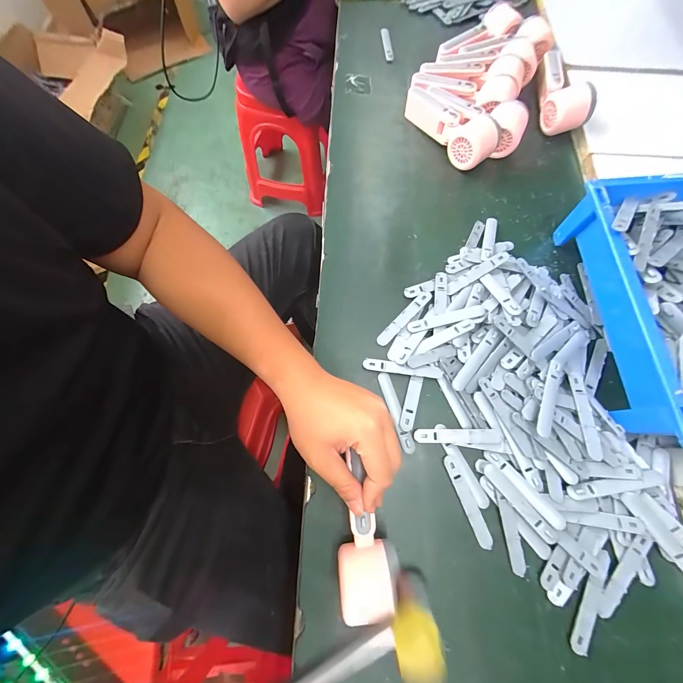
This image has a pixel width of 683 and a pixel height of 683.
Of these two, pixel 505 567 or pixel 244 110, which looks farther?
pixel 244 110

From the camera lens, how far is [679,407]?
265 millimetres

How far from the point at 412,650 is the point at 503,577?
209mm

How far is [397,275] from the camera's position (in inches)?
15.62

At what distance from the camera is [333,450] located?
0.856 ft

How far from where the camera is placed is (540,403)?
0.314m

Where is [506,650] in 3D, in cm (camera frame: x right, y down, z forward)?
(15.9, 29.6, 27.6)

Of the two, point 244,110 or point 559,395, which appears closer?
point 559,395

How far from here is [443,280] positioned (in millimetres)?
385

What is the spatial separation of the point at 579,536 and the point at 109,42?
238.7cm

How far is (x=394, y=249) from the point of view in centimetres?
41.6

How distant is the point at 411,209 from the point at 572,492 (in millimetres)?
412

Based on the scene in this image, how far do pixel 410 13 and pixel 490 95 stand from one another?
1.185 feet

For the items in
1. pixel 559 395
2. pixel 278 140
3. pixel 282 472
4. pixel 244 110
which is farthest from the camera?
pixel 278 140

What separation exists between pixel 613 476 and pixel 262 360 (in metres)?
0.388

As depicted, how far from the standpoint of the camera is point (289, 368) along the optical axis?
0.917 feet

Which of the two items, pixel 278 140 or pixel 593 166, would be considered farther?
pixel 278 140

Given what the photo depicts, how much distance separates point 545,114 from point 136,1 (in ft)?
6.800

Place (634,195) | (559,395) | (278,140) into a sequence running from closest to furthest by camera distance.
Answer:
(559,395), (634,195), (278,140)

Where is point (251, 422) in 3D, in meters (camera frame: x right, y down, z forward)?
(-0.174, 0.156, 0.556)

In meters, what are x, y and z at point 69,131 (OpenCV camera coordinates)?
(-0.216, -0.166, 0.228)

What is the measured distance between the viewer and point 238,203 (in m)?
1.452

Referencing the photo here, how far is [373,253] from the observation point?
0.415 m
